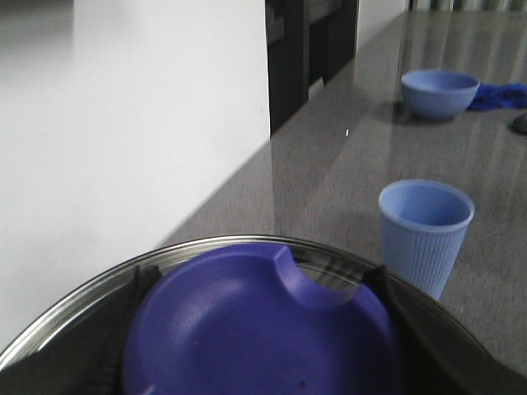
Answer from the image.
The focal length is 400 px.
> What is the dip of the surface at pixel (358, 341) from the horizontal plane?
33 deg.
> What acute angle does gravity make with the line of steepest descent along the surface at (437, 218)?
15 deg.
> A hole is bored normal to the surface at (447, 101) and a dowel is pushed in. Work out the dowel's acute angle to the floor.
23 deg.
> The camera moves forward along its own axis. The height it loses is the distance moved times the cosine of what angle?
58 deg.
